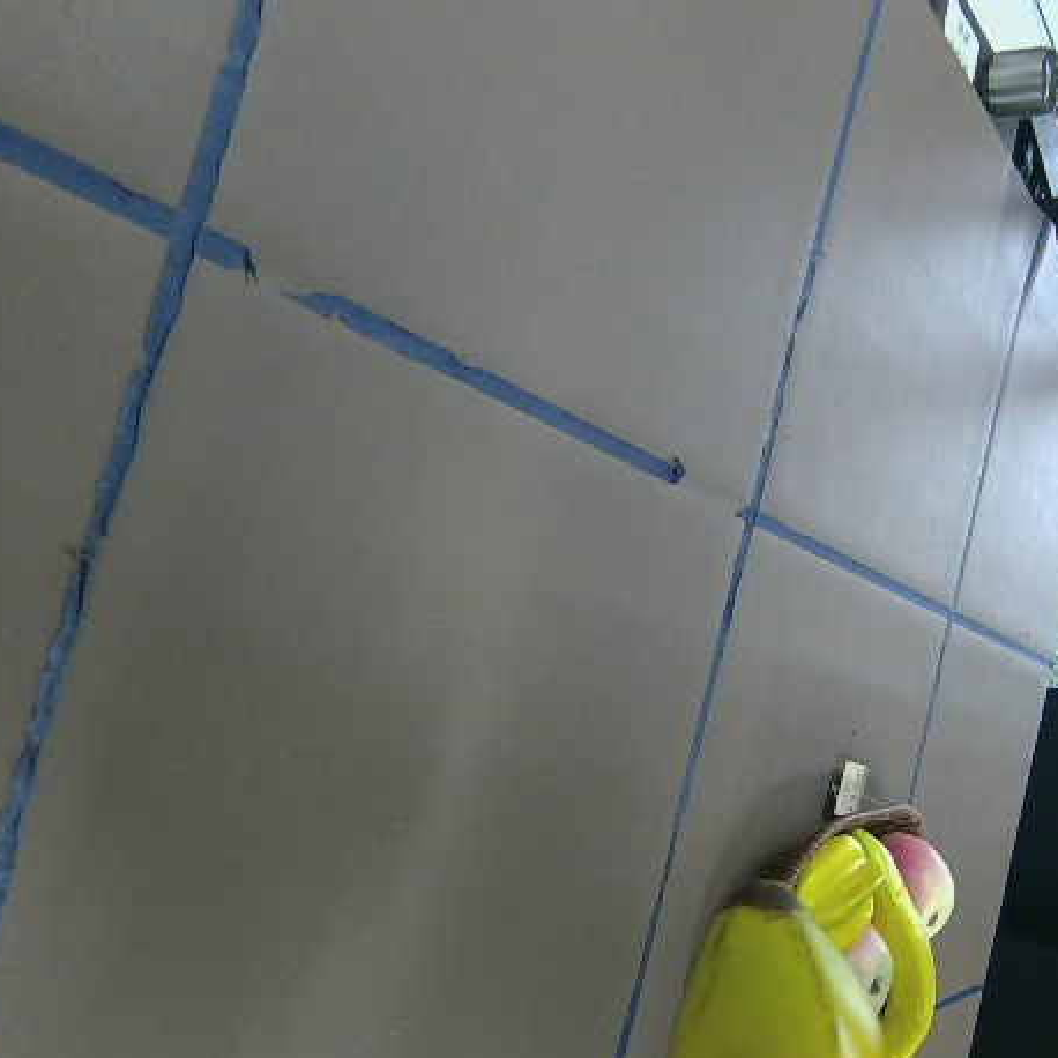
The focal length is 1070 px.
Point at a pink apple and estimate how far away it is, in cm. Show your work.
Pixel: (927, 876)
Edges: (904, 832), (947, 919)
Span in pixels = sqrt((947 - 904)^2 + (919 - 832)^2) = 97 px
Physical span ≈ 7.5 cm
Distance = focal length * physical span / span in pixels = 1070 * 7.5 / 97 = 82.7 cm
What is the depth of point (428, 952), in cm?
49.4
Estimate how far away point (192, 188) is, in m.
0.349
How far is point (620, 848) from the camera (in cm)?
61.0
